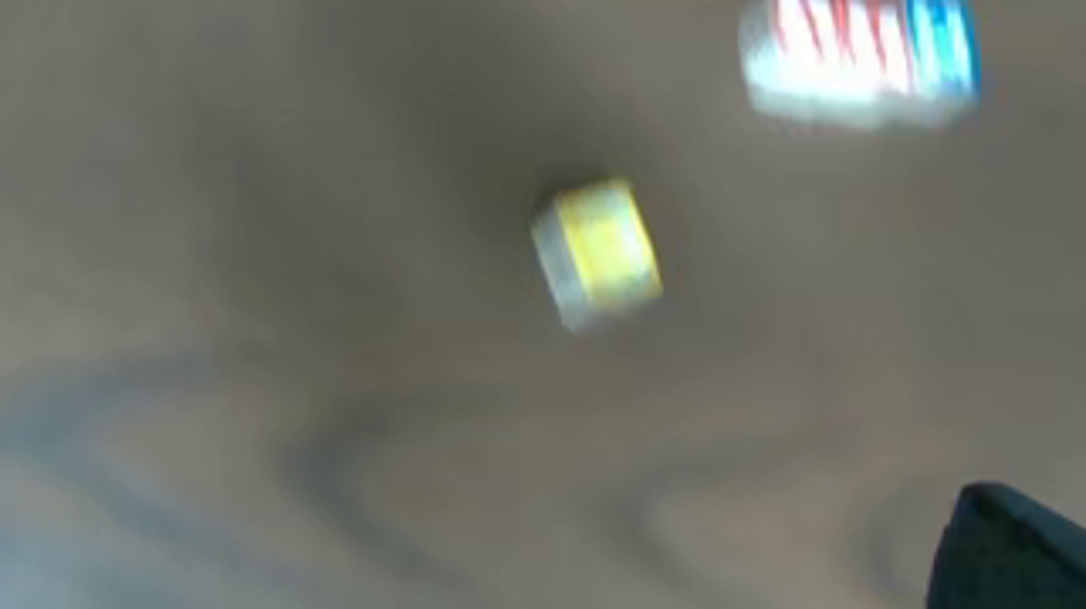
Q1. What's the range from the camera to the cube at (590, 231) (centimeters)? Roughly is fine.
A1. 39 centimeters.

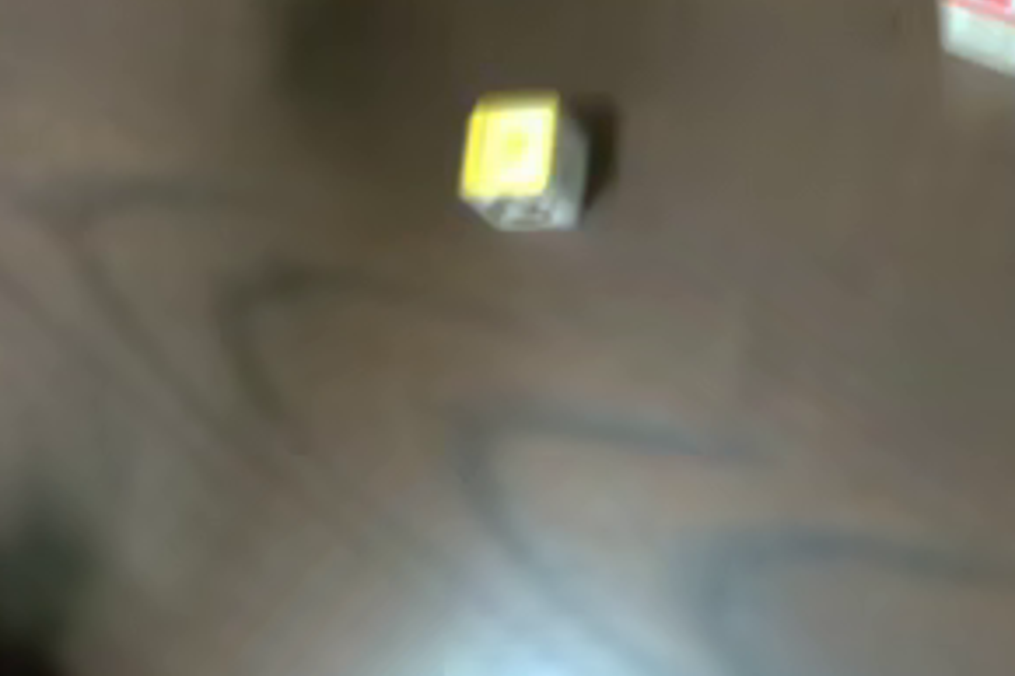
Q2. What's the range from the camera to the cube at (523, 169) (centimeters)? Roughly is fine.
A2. 36 centimeters.

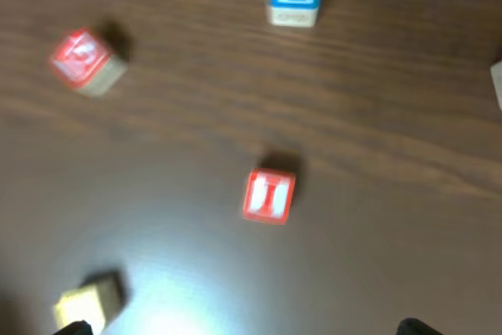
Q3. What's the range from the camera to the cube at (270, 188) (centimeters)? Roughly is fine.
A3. 25 centimeters.

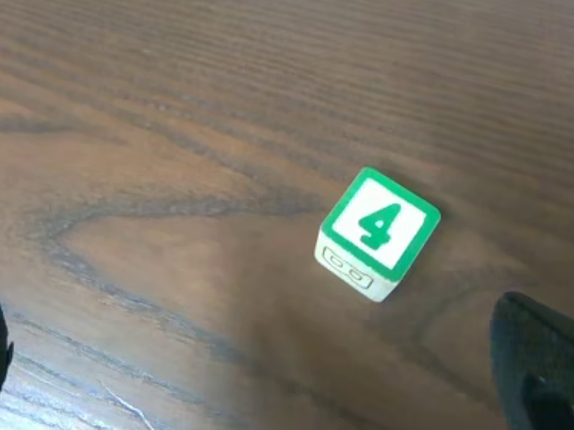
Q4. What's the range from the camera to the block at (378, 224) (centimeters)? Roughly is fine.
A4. 16 centimeters.

